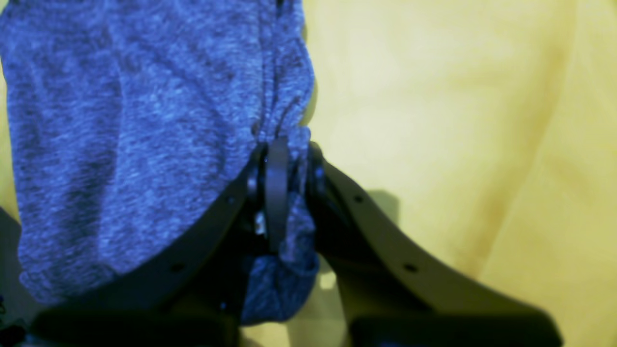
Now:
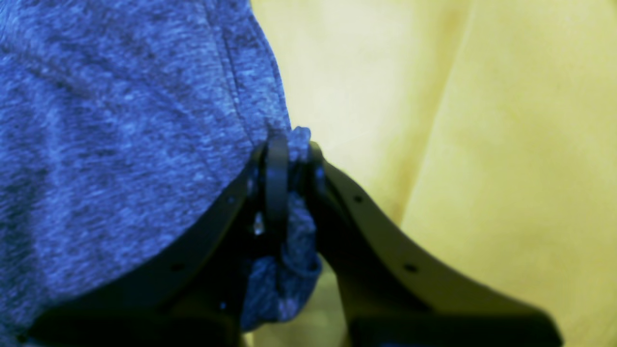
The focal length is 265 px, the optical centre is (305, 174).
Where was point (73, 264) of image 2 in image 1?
hidden
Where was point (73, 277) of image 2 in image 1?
hidden
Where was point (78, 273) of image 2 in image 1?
hidden
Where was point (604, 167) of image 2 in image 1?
out of view
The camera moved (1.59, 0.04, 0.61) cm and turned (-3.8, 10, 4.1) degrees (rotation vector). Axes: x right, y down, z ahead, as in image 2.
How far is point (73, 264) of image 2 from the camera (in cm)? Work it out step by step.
Match in image 1: hidden, so can't triangulate
Estimated depth ≈ 11.8 cm
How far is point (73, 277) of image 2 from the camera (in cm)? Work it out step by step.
Match in image 1: hidden, so can't triangulate
Estimated depth ≈ 11.9 cm
